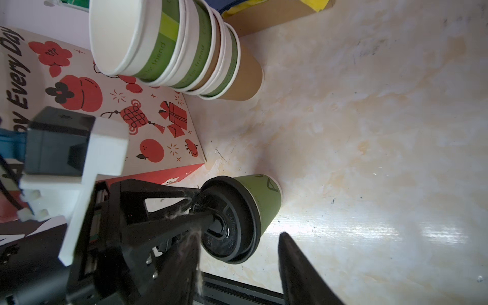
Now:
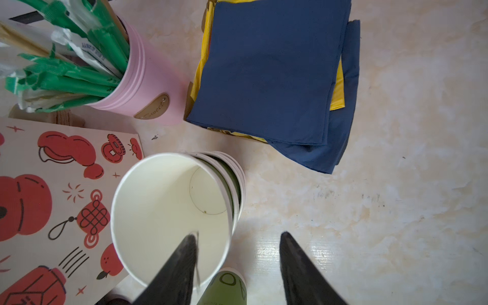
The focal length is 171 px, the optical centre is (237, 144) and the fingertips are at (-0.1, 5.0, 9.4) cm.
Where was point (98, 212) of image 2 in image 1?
[138, 114]
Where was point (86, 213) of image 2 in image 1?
[127, 112]
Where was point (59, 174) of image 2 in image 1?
[107, 82]
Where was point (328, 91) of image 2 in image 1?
out of view
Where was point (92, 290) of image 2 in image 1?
[132, 162]
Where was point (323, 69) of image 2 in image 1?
out of view
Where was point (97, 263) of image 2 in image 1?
[137, 147]
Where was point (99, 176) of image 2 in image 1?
[138, 91]
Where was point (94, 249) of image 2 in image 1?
[134, 136]
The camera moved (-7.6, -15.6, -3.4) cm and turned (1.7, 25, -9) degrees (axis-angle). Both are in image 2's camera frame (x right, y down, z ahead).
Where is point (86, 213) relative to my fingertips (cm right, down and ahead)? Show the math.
In image 1: (127, 112)
Lens distortion: small
Corrected for the turn = (127, 112) rotated by (-1.7, -25, 9) degrees = (-19, 67)
Shift in y = 67 - 213 = -146 px
Pixels from centre = 67 - 144 = -77 px
Depth = (focal length * move down - pixels from centre * move ahead) / shift = (171 * (-15.6) - (-77) * (-3.4)) / (-146) = (-2667.6 - 261.8) / (-146) = -2929.4 / (-146) = 20.1 cm
Right of the camera: about -17.7 cm
Down from the camera: about 7.6 cm
Offset = (right, down, depth) - fingertips = (-17.7, 7.6, 20.1) - (-0.1, 5.0, 9.4) = (-17.6, 2.6, 10.7) cm
Is that point where the fingertips would close? no
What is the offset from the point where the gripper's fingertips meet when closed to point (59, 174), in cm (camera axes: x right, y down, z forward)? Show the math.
In image 1: (107, 82)
Lens distortion: small
Corrected for the turn = (107, 82) rotated by (-1.7, -25, 9) degrees = (-57, 9)
Shift in y = 9 - 174 = -165 px
Pixels from centre = 9 - 144 = -135 px
Depth = (focal length * move down - pixels from centre * move ahead) / shift = (171 * (-15.6) - (-135) * (-3.4)) / (-165) = (-2667.6 - 459) / (-165) = -3126.6 / (-165) = 18.9 cm
Right of the camera: about -19.6 cm
Down from the camera: about 3.1 cm
Offset = (right, down, depth) - fingertips = (-19.6, 3.1, 18.9) - (-0.1, 5.0, 9.4) = (-19.5, -1.9, 9.5) cm
Is that point where the fingertips would close? no
